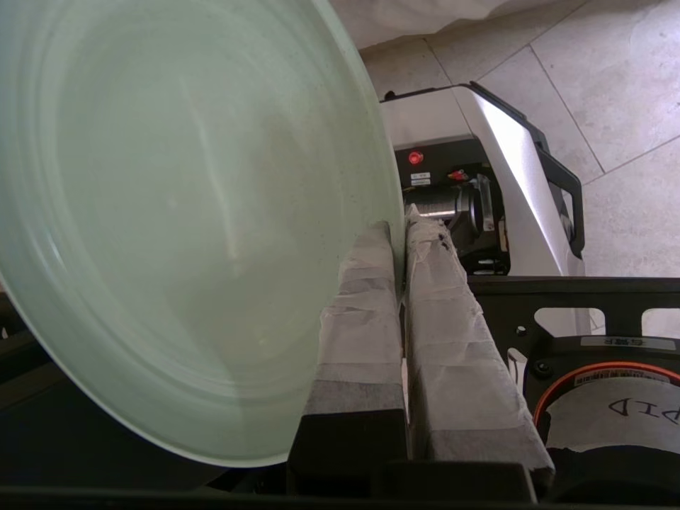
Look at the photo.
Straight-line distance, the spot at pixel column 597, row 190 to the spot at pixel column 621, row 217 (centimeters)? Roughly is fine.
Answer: About 8 cm.
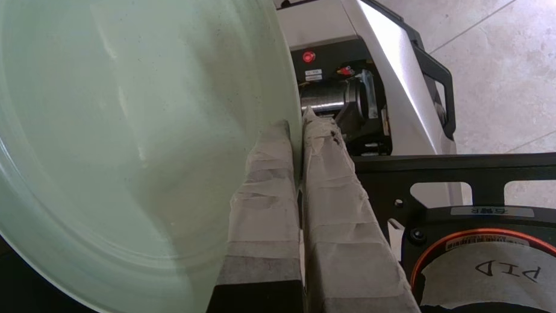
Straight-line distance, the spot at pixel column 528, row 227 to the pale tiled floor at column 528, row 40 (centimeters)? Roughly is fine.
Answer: About 93 cm.
